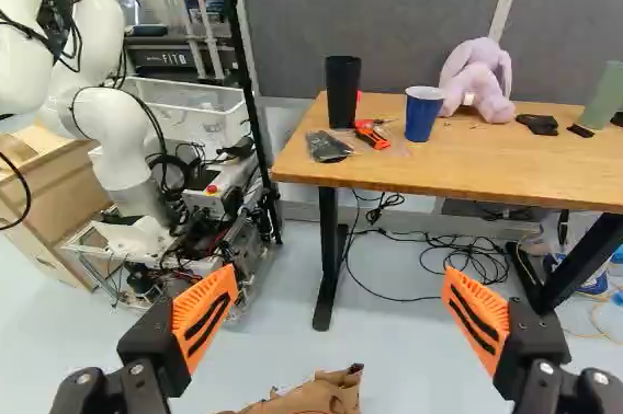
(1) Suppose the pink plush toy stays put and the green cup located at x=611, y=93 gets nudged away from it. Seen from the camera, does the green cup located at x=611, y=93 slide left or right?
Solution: right
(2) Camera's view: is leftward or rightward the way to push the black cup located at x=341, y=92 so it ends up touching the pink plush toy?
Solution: rightward
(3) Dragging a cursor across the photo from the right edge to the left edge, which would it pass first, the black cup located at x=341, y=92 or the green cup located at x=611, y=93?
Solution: the green cup
